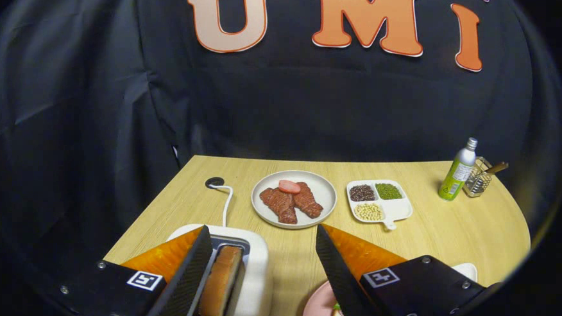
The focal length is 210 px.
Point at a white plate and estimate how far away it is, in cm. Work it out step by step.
Pixel: (323, 188)
Edge pixels: (251, 199), (336, 199)
Apparent span = 336 − 251 = 85 px
Actual span ≈ 19.7 cm
Distance from the camera = focal length × actual span / apparent span = 210 × 19.7 / 85 = 48.7 cm
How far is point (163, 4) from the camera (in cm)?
55.7
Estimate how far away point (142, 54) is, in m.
0.633
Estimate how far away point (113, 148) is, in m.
0.629
